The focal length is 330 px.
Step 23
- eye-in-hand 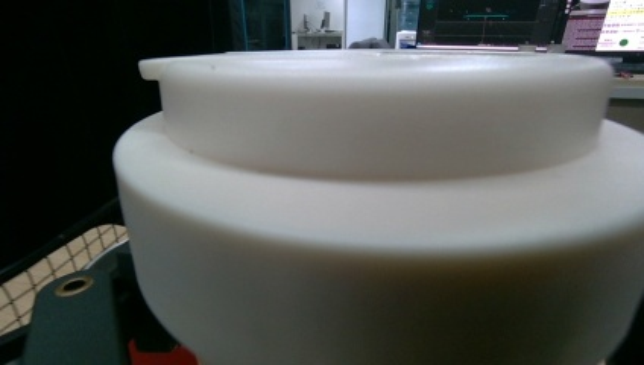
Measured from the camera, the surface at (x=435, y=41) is 166 centimetres away.
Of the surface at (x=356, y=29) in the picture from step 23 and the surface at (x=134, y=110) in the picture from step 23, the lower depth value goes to the surface at (x=134, y=110) in the picture from step 23.
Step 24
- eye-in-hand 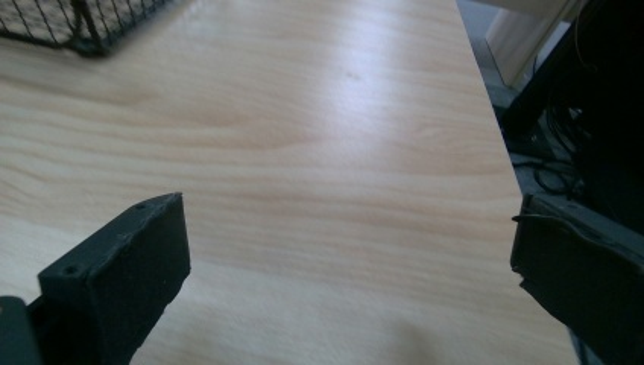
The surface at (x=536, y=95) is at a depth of 126 centimetres.
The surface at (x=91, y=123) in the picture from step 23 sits 114 centimetres from the camera.
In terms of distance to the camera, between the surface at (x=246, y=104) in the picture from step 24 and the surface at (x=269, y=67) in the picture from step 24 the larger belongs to the surface at (x=269, y=67) in the picture from step 24.
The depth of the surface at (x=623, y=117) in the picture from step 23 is 120 centimetres.
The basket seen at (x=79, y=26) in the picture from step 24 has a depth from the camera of 18 centimetres.
